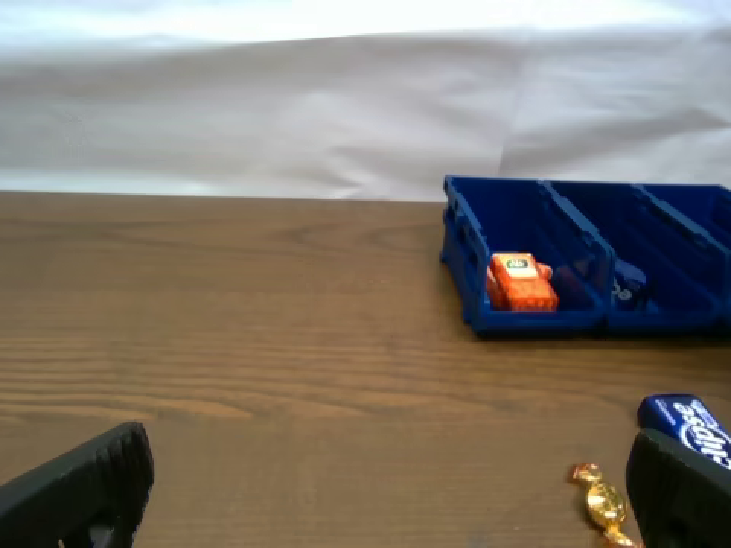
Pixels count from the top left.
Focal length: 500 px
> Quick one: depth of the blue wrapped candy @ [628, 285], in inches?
16.7
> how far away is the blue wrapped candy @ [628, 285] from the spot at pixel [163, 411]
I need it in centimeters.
38.3
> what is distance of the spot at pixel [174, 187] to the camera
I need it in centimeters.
60.9
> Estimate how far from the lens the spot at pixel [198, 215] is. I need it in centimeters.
56.7
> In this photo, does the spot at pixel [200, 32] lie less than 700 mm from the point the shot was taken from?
yep
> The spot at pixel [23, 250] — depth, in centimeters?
48.2
